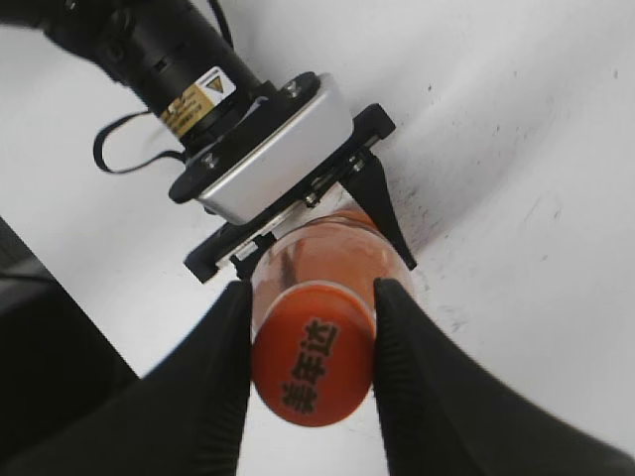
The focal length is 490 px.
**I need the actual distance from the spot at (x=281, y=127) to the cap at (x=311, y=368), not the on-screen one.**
about 10.1 cm

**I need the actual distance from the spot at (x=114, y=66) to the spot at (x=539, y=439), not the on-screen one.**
about 23.6 cm

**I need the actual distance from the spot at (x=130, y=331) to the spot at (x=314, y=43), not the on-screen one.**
about 24.8 cm

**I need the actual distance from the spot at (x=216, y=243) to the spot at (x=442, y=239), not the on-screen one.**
about 15.3 cm

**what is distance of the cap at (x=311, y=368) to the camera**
about 10.0 cm

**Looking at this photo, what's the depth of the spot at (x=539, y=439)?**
about 6.1 cm

